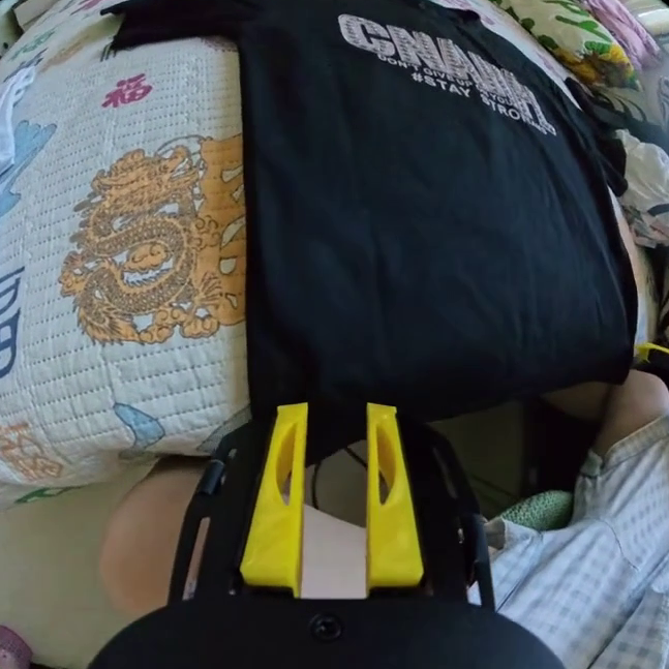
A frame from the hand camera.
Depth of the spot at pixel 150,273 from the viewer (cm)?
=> about 21 centimeters
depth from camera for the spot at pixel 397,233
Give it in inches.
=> about 10 inches
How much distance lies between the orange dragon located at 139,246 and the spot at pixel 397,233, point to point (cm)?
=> about 22 centimeters
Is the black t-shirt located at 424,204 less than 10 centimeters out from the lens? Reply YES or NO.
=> NO
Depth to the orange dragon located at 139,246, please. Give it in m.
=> about 0.21 meters
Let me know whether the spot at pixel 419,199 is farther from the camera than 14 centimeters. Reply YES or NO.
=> YES
